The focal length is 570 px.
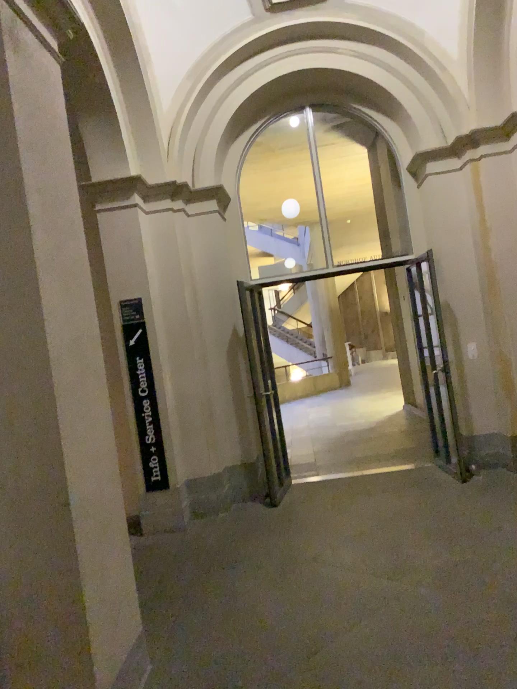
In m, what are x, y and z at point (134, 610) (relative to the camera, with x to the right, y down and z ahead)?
(-0.53, 1.18, 2.46)

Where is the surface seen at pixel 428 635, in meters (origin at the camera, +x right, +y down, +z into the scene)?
(0.81, 1.42, 2.72)

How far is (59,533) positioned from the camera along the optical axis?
201cm

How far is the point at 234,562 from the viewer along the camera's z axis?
4.00 meters

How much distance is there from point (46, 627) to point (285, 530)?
2.77 m

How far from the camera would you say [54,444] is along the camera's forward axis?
2000mm

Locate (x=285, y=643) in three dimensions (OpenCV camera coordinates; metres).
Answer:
(0.14, 1.51, 2.83)

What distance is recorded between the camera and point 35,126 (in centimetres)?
223

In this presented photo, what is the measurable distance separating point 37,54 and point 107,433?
1.60m

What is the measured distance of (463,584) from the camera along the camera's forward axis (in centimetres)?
321

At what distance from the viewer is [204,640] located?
2.96 m

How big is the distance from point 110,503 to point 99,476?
12 cm

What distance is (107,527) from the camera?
2256 millimetres

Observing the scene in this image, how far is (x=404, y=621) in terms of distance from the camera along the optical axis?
9.43ft

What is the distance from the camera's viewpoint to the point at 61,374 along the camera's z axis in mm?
2072

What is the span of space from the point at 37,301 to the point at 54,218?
41cm
